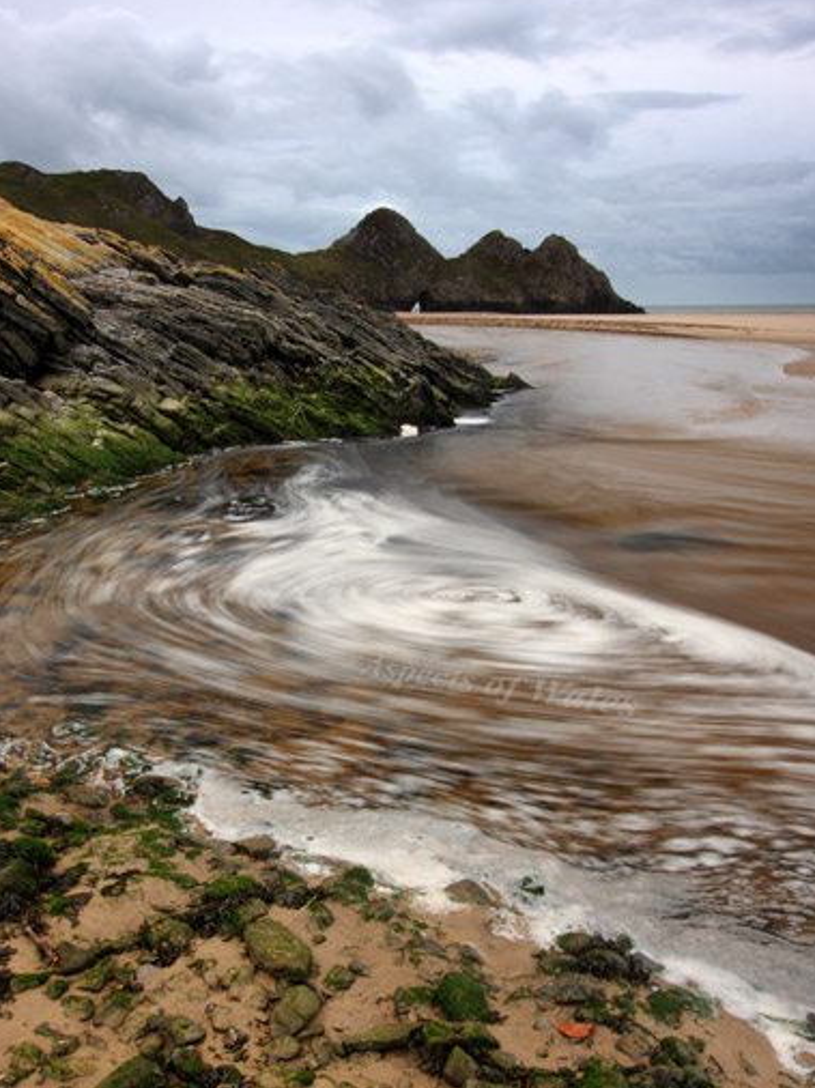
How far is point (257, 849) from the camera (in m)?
3.799
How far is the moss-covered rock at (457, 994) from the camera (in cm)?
283.9
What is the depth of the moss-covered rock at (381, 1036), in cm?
265.0
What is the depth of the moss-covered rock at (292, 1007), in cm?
276.0
